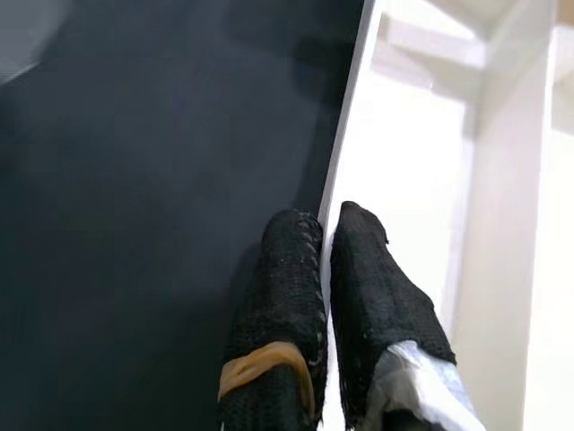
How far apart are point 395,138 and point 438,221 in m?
0.041

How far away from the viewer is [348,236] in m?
0.076

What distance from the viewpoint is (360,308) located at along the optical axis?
2.40 inches

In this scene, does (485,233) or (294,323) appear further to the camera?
(485,233)

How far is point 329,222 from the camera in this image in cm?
8.4

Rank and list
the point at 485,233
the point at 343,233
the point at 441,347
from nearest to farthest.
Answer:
1. the point at 441,347
2. the point at 343,233
3. the point at 485,233

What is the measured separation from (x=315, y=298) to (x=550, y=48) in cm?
15.7

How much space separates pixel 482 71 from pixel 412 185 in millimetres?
78

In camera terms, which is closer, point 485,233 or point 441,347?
point 441,347

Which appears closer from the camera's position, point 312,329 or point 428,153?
point 312,329

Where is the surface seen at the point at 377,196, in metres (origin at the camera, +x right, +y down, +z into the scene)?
(0.038, -0.007, 0.157)

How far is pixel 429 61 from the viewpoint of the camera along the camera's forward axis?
180 mm

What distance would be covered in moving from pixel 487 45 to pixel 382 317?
188 millimetres

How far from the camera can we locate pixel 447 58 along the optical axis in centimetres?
18.2

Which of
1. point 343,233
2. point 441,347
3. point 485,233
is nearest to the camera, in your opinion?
point 441,347

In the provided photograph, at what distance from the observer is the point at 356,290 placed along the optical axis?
64 millimetres

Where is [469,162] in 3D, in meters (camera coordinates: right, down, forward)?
(0.084, -0.023, 0.168)

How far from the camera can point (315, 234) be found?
78 millimetres

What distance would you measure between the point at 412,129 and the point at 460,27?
0.070 metres

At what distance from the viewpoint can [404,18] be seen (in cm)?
18.5

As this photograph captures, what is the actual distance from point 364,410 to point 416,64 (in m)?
0.167

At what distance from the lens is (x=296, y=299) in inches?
2.37

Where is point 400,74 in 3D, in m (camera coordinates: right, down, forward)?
(0.054, -0.066, 0.175)
